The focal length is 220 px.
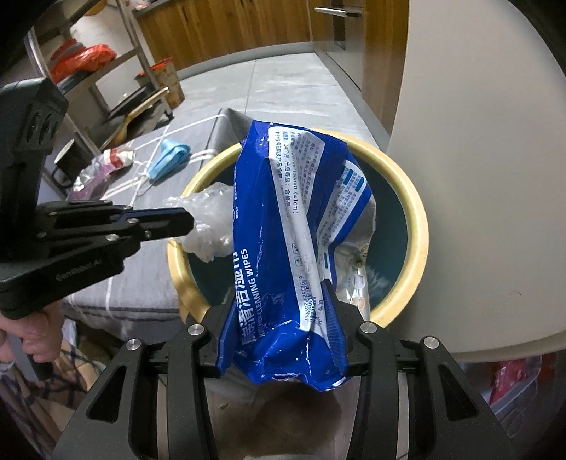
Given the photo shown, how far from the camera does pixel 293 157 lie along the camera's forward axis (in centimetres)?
9.7

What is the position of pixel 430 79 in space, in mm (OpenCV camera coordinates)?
(144, -151, 135)

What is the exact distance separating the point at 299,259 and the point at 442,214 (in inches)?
7.04

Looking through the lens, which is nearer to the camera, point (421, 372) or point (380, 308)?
point (421, 372)

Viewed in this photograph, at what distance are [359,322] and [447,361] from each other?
0.132 ft

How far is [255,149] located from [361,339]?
0.299ft

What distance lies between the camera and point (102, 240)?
0.245ft

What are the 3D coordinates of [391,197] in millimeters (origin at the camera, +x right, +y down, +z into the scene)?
(119, -40, 217)

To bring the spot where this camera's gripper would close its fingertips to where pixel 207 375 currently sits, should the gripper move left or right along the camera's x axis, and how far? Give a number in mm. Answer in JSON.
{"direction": "left", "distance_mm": 28}

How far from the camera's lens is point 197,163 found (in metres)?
0.30

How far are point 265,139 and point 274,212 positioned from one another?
0.116 ft

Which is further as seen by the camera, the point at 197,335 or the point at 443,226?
the point at 443,226

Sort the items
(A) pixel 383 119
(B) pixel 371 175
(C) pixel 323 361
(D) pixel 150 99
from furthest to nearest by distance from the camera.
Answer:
(D) pixel 150 99 → (A) pixel 383 119 → (B) pixel 371 175 → (C) pixel 323 361

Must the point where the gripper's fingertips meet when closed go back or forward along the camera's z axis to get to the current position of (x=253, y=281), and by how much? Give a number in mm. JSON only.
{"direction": "back", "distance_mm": 36}

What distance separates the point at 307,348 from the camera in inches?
3.74

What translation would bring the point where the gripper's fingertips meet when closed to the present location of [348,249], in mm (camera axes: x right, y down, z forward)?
(41, -26, 8)

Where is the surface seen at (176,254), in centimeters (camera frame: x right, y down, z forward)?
(-10.3, 2.0, 19.1)

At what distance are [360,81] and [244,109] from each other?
489 mm

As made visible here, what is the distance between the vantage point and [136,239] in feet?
0.31

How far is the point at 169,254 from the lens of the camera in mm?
192

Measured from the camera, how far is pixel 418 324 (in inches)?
9.41

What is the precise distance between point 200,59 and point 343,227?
1.83m

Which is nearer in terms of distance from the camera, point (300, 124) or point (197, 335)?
point (197, 335)

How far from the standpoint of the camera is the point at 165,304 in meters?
0.20

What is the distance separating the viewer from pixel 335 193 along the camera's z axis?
0.12m

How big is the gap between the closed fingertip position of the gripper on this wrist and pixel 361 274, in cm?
5.7

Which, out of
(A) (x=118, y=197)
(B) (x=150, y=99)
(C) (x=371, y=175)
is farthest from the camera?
(B) (x=150, y=99)
